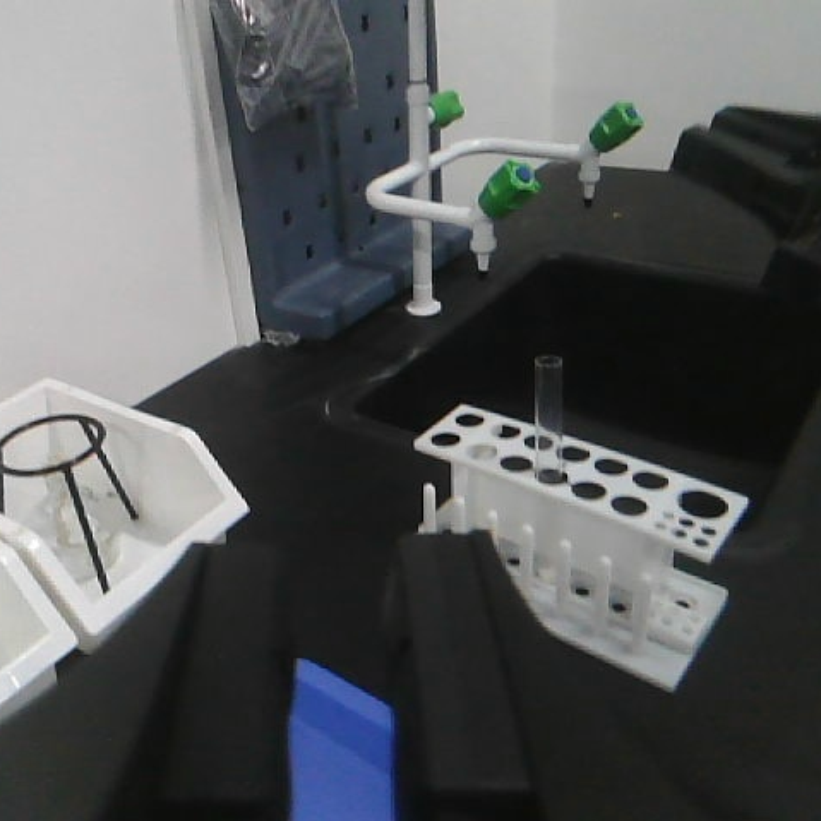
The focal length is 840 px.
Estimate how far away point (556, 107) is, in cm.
157.2
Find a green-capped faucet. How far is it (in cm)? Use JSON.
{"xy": [506, 180], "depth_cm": 77.2}
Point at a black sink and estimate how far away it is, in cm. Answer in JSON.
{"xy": [633, 352], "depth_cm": 113.4}
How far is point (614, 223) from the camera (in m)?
1.278
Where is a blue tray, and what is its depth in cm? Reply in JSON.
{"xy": [340, 744], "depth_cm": 52.7}
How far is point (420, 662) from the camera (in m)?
0.091
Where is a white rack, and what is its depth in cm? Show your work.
Pixel: (592, 501)
Edge pixels: (423, 488), (724, 599)
Apparent span = sqrt((724 - 423)^2 + (599 - 488)^2) = 321 px
Actual span: about 22.5 cm
Depth = focal length * actual span / apparent span = 840 * 22.5 / 321 = 58.9 cm
